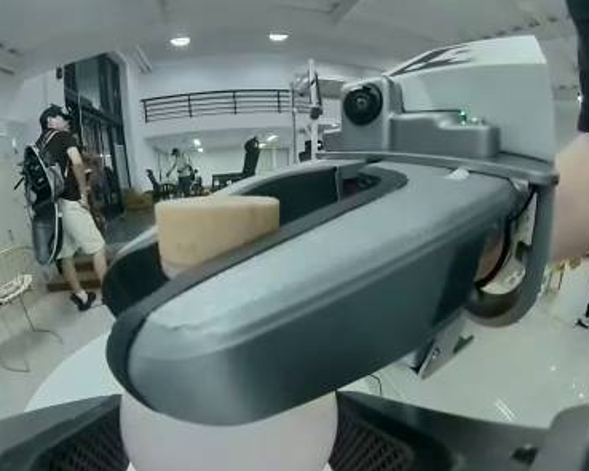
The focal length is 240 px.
- Depth of point (50, 323) from the viewer?
[A] 5.3 m
[B] 11.1 m
[C] 2.5 m
[D] 1.2 m
- D
- what is distance between point (8, 337) and point (18, 157)
[A] 0.9 m
[B] 3.4 m
[C] 1.8 m
- C
- Compute the depth of point (18, 157) in camera coordinates.
[A] 0.7 m
[B] 0.3 m
[C] 1.4 m
[D] 0.2 m
- C
